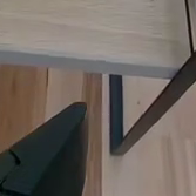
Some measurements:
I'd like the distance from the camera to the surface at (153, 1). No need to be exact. ~7 inches
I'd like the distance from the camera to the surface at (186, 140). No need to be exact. ~12 inches
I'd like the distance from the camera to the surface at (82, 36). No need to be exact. ~6 inches
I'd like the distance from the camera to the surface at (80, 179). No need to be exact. ~4 inches
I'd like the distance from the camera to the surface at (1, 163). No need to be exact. ~3 inches
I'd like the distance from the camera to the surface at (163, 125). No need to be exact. ~12 inches
